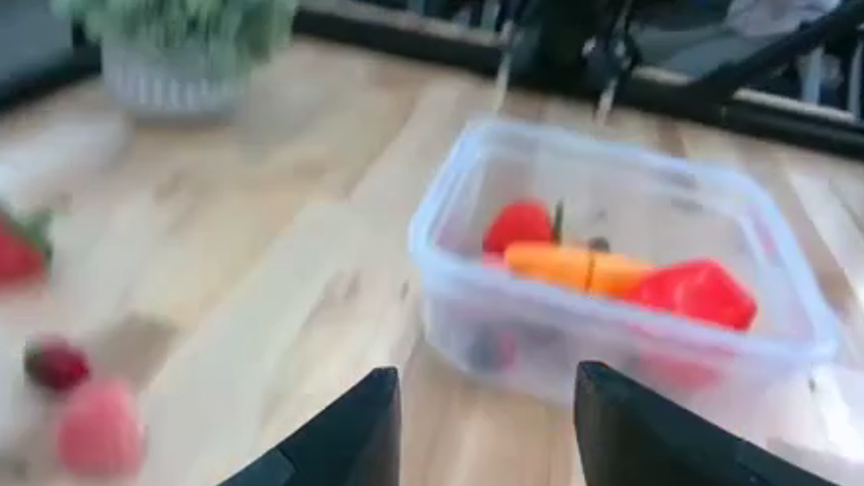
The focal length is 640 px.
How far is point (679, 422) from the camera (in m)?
0.08
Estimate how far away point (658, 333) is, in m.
0.23
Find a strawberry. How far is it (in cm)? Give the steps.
Pixel: (10, 246)
Edge pixels: (5, 207), (5, 284)
Apparent span = 284 − 207 = 77 px
Actual span ≈ 3.5 cm
Depth = focal length × actual span ÷ apparent span = 640 × 3.5 ÷ 77 = 29.1 cm
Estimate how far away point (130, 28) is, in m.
0.40
